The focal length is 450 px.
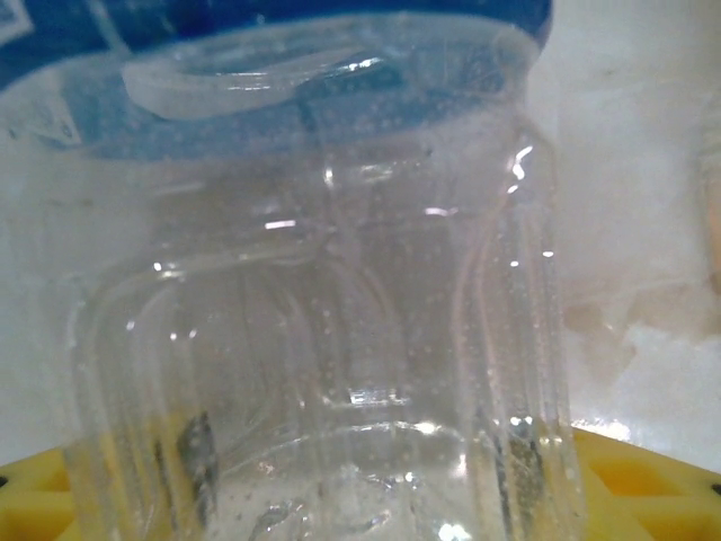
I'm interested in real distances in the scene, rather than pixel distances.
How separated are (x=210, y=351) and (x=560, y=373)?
3.18 inches

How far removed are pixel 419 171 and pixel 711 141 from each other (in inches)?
2.59

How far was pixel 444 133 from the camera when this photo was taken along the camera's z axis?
0.316 ft

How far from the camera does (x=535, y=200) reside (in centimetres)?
9.8

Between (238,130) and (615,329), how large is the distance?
0.097 meters

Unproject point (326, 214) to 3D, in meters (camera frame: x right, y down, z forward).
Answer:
(-0.006, -0.013, 0.096)

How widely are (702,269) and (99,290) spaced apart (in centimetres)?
13.7

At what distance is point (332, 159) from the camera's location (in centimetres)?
9.5

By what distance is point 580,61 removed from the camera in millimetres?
94

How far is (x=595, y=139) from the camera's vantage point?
3.79 inches

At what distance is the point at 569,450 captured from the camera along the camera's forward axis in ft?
0.251

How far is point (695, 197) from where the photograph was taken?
3.90 inches

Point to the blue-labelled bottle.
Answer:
[338, 338]

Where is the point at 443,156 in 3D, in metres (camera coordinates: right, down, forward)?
(0.020, -0.026, 0.096)

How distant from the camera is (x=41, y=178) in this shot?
9.4cm
